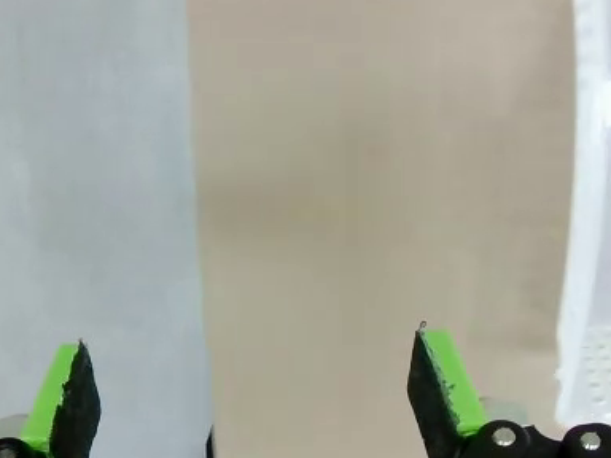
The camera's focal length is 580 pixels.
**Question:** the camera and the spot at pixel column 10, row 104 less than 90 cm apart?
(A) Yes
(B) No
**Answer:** (B)

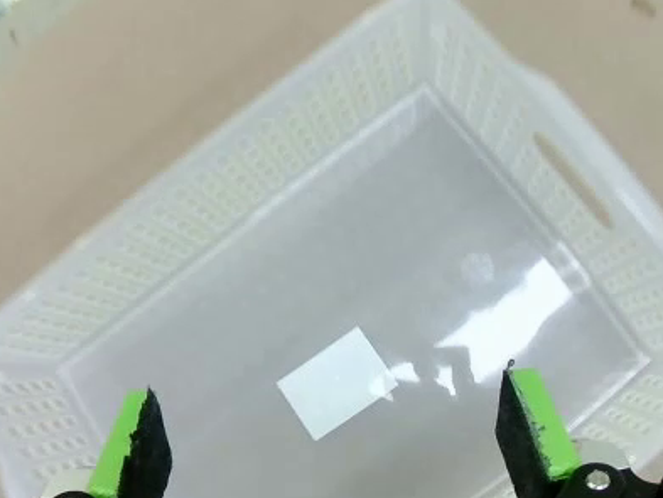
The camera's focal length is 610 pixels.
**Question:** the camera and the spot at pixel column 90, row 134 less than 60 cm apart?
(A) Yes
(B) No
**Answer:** (A)

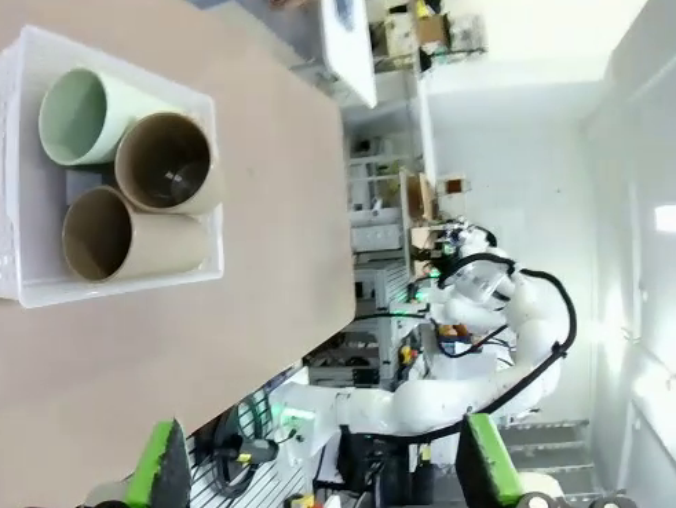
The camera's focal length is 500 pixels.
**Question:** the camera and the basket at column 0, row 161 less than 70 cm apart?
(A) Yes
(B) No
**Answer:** (A)

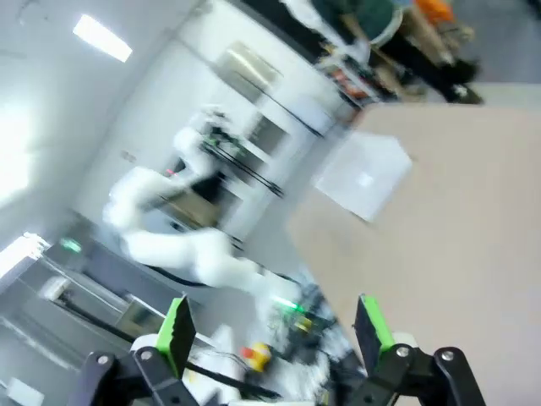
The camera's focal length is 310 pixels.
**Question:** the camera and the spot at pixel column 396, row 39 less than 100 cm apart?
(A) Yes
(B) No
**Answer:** (B)

